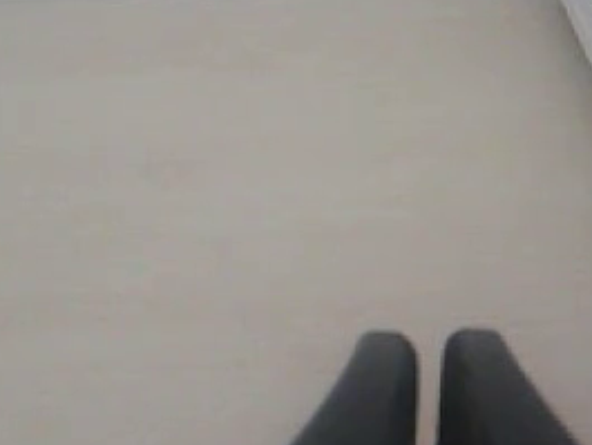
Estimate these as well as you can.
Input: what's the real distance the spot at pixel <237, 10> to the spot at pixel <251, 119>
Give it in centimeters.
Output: Approx. 13.2 cm.
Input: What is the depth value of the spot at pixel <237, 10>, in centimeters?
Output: Approx. 66.4 cm.
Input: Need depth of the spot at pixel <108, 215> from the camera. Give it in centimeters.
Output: Approx. 49.7 cm.
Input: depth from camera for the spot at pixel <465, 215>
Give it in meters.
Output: Approx. 0.474 m.
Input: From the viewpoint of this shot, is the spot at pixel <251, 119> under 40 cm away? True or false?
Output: False.
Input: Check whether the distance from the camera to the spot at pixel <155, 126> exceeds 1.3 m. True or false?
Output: False.
